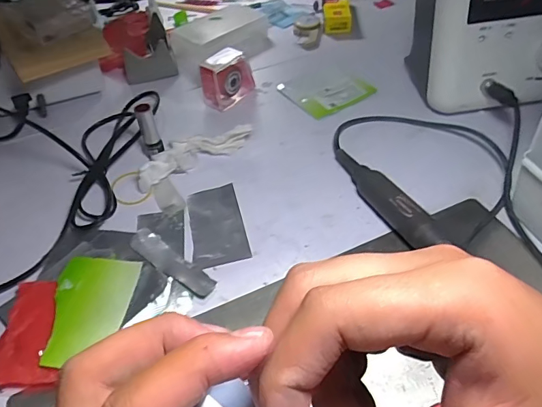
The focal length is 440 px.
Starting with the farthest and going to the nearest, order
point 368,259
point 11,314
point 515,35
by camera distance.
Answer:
1. point 515,35
2. point 11,314
3. point 368,259

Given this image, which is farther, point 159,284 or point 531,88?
point 531,88

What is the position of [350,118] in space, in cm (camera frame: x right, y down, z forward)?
(8.6, -9.2, 47.8)

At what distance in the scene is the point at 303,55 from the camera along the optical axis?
0.580m

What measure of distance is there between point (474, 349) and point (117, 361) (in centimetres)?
11.9

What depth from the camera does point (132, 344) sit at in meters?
0.161

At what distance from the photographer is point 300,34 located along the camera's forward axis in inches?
24.04

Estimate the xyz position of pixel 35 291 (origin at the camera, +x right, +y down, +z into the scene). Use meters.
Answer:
(-0.184, 0.068, 0.346)

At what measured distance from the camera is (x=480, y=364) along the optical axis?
0.131 metres

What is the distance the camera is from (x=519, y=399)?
12.7 centimetres

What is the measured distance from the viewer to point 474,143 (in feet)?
1.389

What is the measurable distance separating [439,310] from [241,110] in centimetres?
40.8

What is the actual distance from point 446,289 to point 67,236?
0.339 meters

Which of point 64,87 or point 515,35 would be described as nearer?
point 515,35

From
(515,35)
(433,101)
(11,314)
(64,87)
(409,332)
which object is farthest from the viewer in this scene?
(64,87)

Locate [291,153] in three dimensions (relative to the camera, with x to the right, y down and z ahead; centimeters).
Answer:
(2.1, -5.0, 45.2)

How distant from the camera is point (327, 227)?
1.261 ft

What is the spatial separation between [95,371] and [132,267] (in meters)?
0.203

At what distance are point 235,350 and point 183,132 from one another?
1.229 feet

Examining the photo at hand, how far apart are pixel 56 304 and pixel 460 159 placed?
0.373 m

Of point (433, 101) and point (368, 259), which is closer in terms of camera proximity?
point (368, 259)

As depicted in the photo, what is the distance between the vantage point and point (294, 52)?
23.06 inches

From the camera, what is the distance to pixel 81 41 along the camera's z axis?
0.476m
